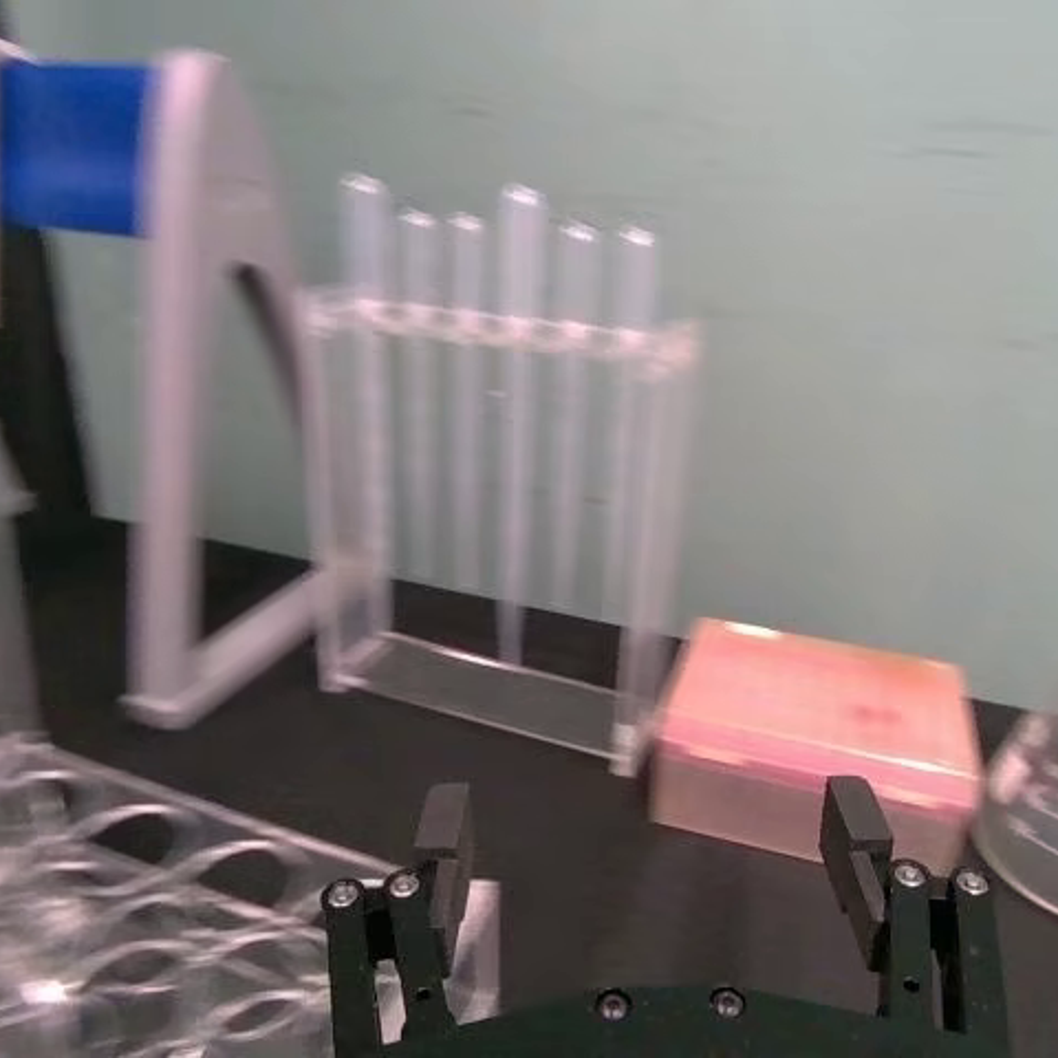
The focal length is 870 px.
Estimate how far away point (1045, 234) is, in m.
0.610
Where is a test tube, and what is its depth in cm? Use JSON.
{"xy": [523, 208], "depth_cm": 31.9}
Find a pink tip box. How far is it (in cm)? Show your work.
Pixel: (772, 715)
Endpoints: (661, 719), (979, 780)
Size in the image = √((979 - 661)² + (780 - 719)²) = 324 px
True size ≈ 11.6 cm
Distance from the camera = focal length · true size / size in the image = 870 · 11.6 / 324 = 31.1 cm
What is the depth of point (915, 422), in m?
0.686
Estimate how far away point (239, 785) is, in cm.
36.2
